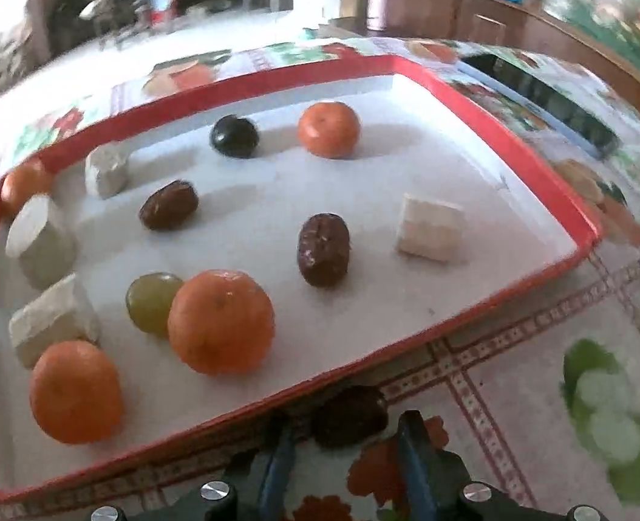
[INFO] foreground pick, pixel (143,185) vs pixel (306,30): pixel (143,185)
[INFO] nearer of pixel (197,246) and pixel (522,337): pixel (522,337)
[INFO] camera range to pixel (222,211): 180 mm
